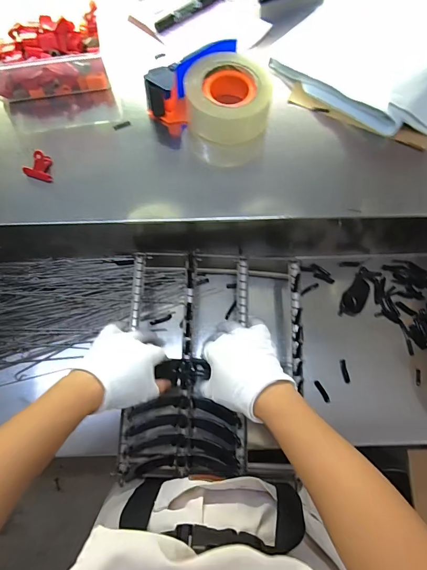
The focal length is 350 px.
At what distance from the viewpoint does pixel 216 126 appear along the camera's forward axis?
1.688 feet

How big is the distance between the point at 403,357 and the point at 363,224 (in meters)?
0.238

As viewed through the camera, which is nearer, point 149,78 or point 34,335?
point 149,78

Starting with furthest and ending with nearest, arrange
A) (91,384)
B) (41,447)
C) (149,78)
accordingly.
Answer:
(149,78)
(91,384)
(41,447)

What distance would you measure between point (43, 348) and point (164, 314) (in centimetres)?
19.7

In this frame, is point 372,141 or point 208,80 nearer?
point 208,80

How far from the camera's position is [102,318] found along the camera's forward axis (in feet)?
1.853

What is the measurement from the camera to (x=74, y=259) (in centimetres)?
58.6

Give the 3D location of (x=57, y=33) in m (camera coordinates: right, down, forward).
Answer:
(-0.230, -0.370, 0.512)

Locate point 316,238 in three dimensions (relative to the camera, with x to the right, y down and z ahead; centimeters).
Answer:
(18.2, -8.2, 61.3)

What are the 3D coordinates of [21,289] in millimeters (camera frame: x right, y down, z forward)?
(-313, 7, 567)

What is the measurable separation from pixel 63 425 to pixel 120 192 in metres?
0.471

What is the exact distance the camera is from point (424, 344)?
21.97 inches

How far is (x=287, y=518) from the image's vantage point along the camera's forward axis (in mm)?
351

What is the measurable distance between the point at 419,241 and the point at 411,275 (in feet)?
0.233

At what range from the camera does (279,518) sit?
346 mm

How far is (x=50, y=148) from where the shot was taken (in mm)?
588

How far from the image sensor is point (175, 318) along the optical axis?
1.872 ft

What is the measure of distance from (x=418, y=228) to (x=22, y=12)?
0.873 m

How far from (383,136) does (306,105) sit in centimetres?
12.3

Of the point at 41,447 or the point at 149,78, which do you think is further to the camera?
the point at 149,78

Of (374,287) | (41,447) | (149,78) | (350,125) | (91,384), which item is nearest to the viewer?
(41,447)

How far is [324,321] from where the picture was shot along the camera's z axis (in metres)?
0.578
